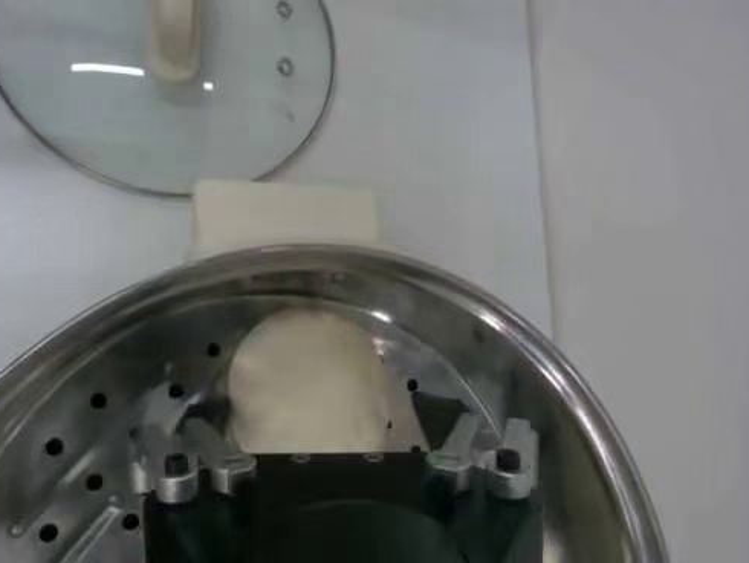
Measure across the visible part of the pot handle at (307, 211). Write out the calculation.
Physical size ≈ 7.9 cm
Endpoints: (193, 220), (376, 206)
Apparent size = √((376 − 193)² + (220 − 206)²) = 184 px
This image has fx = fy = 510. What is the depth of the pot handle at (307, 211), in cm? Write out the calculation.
Depth = focal length × physical size / apparent size = 510 × 7.9 / 184 = 21.9 cm
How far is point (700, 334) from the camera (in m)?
0.517
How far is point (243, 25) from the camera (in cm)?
43.9
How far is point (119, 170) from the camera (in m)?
0.385
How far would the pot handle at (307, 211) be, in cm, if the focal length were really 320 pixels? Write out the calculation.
Depth = focal length × physical size / apparent size = 320 × 7.9 / 184 = 13.7 cm
